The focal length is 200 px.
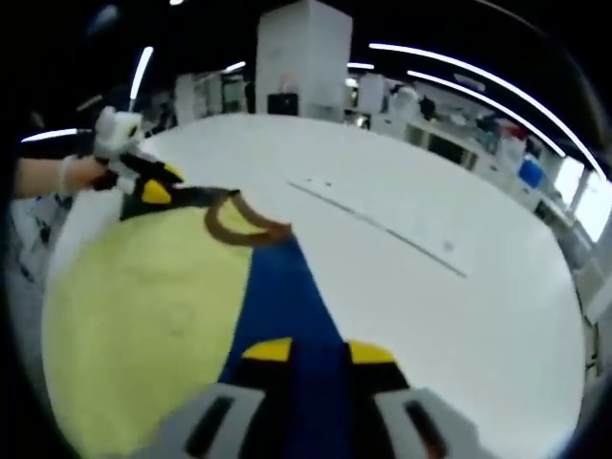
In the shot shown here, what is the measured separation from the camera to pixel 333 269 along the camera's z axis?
0.20 m

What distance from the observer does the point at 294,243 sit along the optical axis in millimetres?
211

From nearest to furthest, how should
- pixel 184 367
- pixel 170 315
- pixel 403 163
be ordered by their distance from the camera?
pixel 184 367 < pixel 170 315 < pixel 403 163

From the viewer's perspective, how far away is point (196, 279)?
16.8 centimetres

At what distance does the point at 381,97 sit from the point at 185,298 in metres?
2.39

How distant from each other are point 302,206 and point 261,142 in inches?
15.29

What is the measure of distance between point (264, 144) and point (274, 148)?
0.06 m

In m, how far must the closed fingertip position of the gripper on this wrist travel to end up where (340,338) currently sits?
0.02

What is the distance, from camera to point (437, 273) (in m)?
0.20

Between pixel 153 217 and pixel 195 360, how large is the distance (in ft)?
0.80

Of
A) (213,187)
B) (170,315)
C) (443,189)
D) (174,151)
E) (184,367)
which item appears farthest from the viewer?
(174,151)

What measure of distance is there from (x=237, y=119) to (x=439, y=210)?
1.20 metres

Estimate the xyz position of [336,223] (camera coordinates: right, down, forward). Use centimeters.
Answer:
(2.7, -2.9, 25.0)

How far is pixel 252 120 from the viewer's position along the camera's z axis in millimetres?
873

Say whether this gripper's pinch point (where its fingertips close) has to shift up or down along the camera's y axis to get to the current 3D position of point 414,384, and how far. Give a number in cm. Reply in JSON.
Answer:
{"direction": "down", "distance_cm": 5.2}

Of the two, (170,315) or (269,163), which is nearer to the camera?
(170,315)

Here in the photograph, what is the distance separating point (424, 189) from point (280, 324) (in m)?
0.37

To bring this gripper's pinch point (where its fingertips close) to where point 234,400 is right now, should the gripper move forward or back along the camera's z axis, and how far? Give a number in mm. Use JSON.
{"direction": "back", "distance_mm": 74}

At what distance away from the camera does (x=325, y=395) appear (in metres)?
0.10

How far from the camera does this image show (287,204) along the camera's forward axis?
27.5 centimetres

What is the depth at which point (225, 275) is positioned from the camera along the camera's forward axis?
0.17 metres

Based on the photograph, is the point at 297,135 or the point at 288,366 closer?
the point at 288,366

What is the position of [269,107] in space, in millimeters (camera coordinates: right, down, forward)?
(-598, -1810, 2107)

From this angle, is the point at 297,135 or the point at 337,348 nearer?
the point at 337,348

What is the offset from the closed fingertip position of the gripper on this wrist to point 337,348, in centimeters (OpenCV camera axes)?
(0.5, 2.1, 0.7)

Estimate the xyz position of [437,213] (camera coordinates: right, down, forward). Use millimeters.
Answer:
(207, -55, 291)

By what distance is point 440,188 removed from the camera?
374 millimetres
